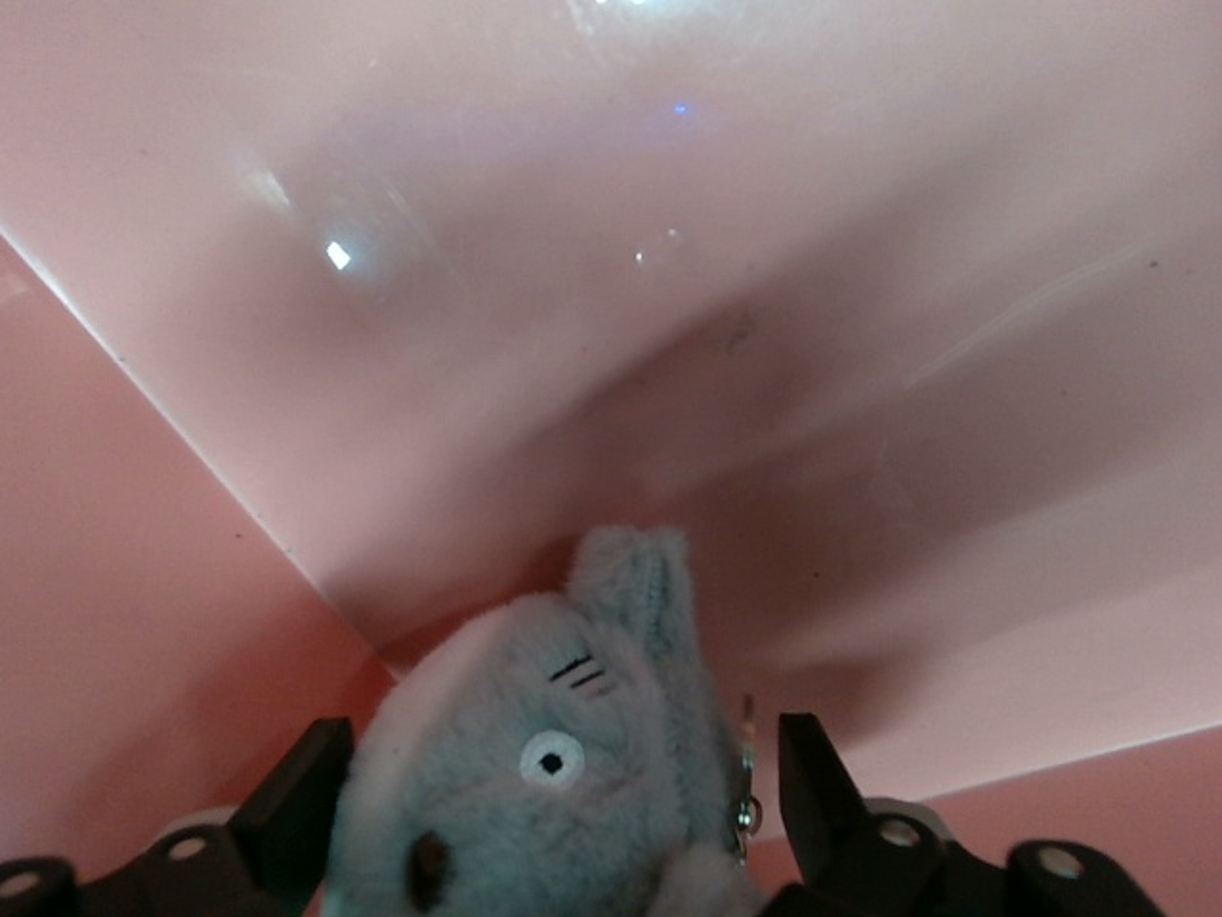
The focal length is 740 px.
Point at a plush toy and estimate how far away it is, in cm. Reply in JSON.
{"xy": [545, 772], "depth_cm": 12.3}
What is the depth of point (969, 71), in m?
0.110
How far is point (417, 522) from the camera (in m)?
0.163
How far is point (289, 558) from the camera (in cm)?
17.3
